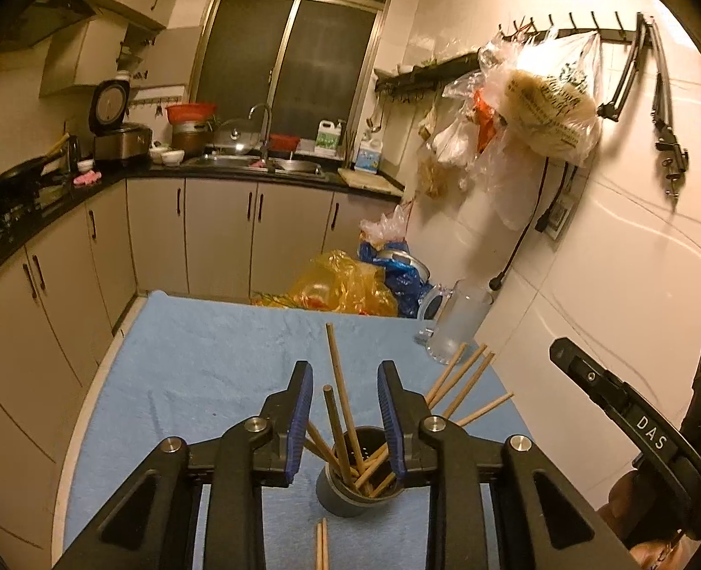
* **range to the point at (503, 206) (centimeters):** 59.2
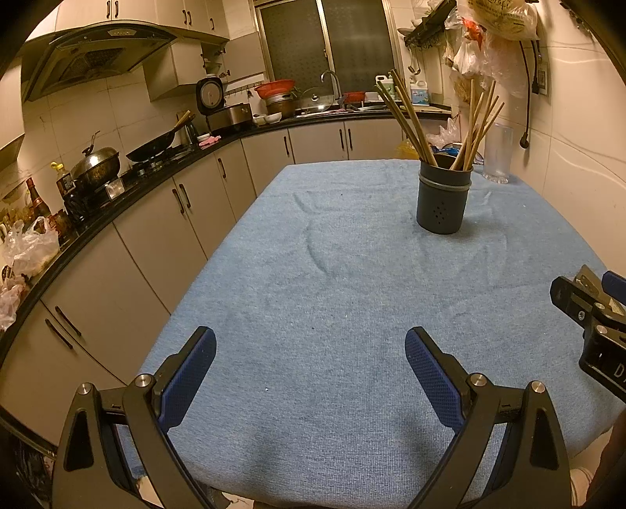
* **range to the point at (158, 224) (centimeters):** 84.8
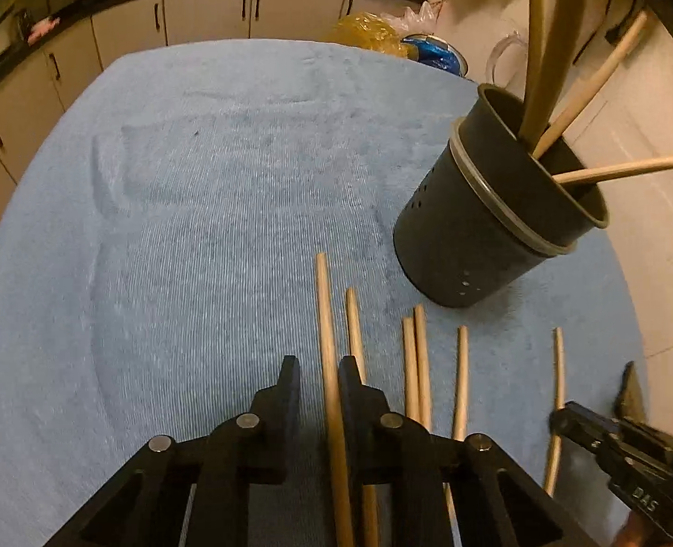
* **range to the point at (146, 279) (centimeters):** 12.2
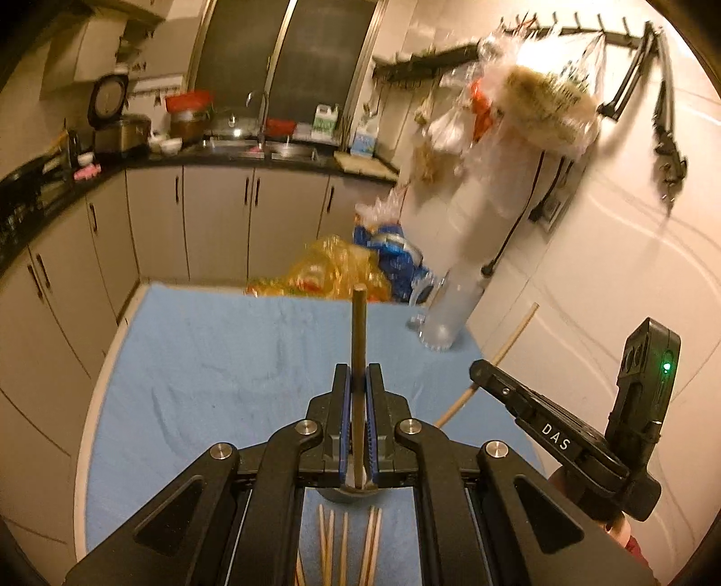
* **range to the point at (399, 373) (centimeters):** 46.2
